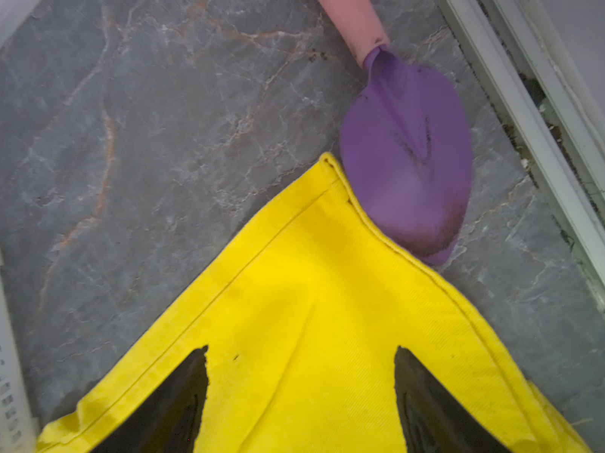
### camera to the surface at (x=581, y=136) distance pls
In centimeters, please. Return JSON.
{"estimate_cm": 13.9}

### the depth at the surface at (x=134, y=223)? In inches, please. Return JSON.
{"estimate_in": 7.4}

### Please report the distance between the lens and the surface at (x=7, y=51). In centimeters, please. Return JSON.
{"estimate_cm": 19.4}

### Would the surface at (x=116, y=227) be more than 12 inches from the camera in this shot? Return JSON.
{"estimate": false}

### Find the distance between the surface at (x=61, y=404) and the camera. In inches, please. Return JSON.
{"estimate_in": 8.8}

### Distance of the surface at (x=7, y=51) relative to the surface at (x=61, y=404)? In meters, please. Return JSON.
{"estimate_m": 0.281}

